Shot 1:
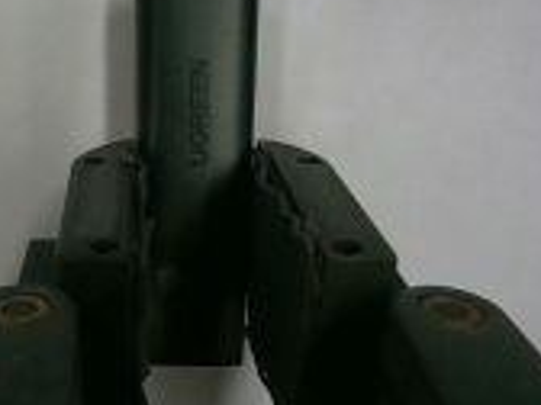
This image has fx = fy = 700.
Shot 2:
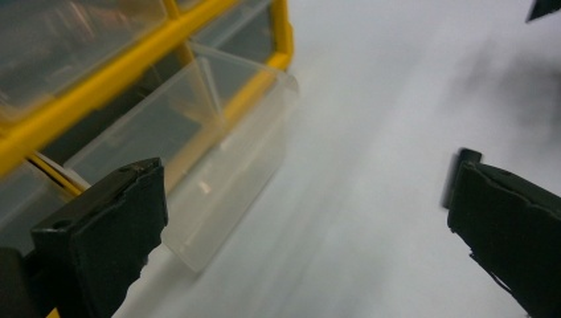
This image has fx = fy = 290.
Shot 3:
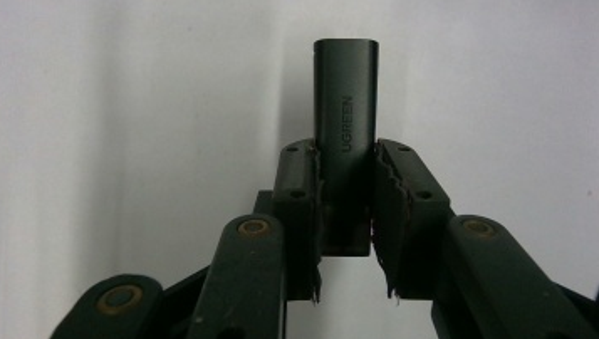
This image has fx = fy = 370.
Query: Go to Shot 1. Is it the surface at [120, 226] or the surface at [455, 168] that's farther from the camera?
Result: The surface at [455, 168] is the more distant one.
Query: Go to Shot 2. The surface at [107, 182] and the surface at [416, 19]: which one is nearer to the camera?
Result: I'd say the surface at [107, 182].
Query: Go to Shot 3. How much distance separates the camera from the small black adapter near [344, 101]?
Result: It's 8.8 centimeters away.
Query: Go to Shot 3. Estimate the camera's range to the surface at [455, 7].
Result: I'd estimate 13.6 centimeters.
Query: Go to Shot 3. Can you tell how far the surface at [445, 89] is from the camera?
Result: Estimated at 13.8 centimeters.
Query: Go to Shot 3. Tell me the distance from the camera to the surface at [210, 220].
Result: Around 14.3 centimeters.
